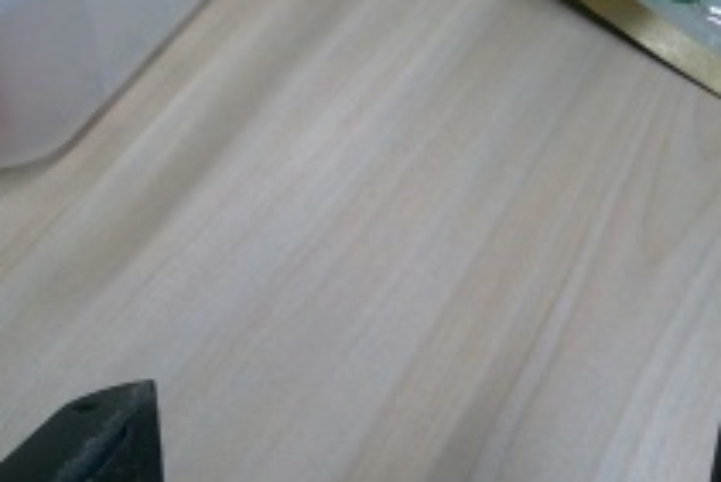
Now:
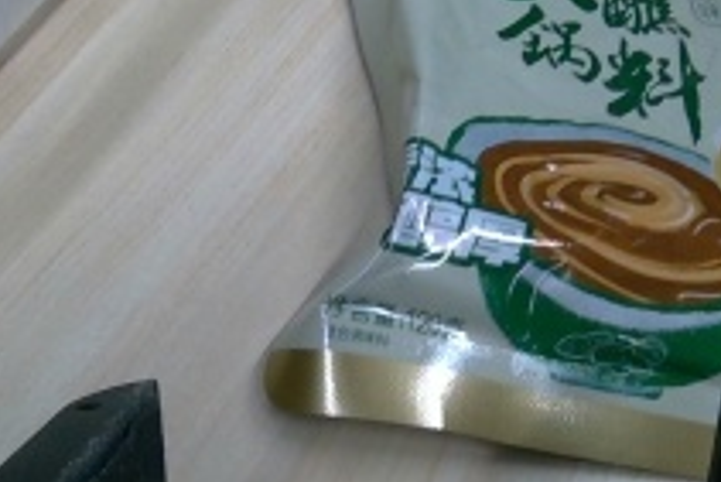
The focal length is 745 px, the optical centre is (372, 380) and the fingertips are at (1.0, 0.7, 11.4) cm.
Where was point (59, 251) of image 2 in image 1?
[149, 278]
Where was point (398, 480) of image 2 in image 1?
out of view
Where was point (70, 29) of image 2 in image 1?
[163, 83]
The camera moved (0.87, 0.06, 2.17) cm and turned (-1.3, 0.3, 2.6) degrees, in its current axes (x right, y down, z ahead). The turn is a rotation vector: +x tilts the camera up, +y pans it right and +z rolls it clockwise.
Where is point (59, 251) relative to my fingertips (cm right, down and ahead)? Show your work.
Same point in image 1: (149, 278)
Lens distortion: small
With the camera's turn undone = (149, 278) rotated by (1.3, -0.3, -2.6) degrees = (139, 271)
Parallax in x = 139 - 59 = 80 px
Pixels from centre = 139 - 372 = -233 px
Depth = (focal length × move right - pixels from centre × move ahead) / parallax = (745 × 0.87 - (-233) × 2.17) / 80 = (648.15 - (-505.61)) / 80 = 1153.76 / 80 = 14.4 cm
Right of the camera = (x - centre x) × depth / focal length = (59 - 372) × 14.4 / 745 = -6.0 cm
Down from the camera = (y - centre y) × depth / focal length = (251 - 380) × 14.4 / 745 = -2.5 cm
From the fingertips = (right, down, depth) - fingertips = (-6.0, -2.5, 14.4) - (1.0, 0.7, 11.4) = (-7.0, -3.2, 3.0) cm
Between the fingers? no
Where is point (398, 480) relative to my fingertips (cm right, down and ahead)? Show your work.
Same point in image 1: out of view, so can't triangulate
Estimated depth ≈ 13.3 cm
Right of the camera = (x - centre x) × depth / focal length = (398 - 372) × 13.3 / 745 = 0.5 cm
Down from the camera = (y - centre y) × depth / focal length = (480 - 380) × 13.3 / 745 = 1.8 cm
From the fingertips = (right, down, depth) - fingertips = (0.5, 1.8, 13.3) - (1.0, 0.7, 11.4) = (-0.5, 1.1, 1.9) cm
Between the fingers? no
